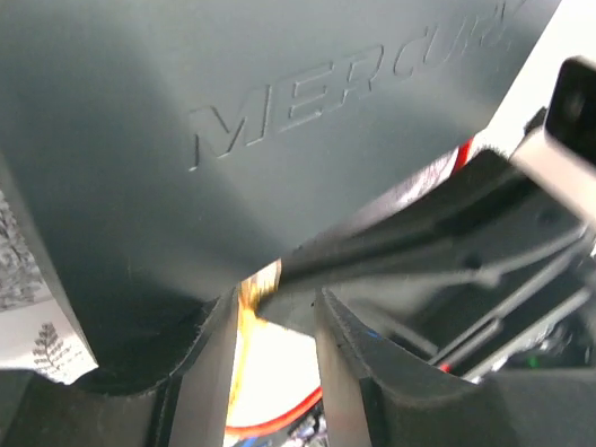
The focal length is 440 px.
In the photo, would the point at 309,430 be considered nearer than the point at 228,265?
No

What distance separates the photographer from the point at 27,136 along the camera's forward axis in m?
0.062

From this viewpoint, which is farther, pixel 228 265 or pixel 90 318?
pixel 228 265

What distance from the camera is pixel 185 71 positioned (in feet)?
0.239

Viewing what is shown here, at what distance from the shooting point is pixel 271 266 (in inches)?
6.26

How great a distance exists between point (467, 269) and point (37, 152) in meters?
0.146

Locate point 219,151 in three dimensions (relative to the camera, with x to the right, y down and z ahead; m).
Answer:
(-0.016, -0.015, 0.091)

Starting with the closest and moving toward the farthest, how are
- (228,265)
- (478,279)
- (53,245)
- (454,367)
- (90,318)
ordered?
1. (53,245)
2. (90,318)
3. (228,265)
4. (478,279)
5. (454,367)

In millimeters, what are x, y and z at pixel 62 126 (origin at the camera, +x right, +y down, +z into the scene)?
(-35, -14, 65)

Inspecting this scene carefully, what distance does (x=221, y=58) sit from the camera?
0.076 m

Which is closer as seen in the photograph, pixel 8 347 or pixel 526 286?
pixel 8 347

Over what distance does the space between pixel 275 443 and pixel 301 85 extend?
0.526m

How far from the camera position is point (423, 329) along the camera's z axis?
0.622 feet

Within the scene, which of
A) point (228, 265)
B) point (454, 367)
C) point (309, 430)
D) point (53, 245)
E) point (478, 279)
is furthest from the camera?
point (309, 430)

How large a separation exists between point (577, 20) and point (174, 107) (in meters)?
0.266

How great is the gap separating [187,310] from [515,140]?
0.300 metres

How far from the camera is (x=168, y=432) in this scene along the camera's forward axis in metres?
0.054

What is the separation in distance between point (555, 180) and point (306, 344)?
0.581ft

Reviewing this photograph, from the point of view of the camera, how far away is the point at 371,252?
0.176 meters

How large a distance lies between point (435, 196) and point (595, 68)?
0.073 meters

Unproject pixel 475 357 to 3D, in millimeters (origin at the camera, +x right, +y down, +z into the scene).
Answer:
(75, 57, 188)

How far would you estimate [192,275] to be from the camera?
115mm

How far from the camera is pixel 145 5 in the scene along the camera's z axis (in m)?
0.062
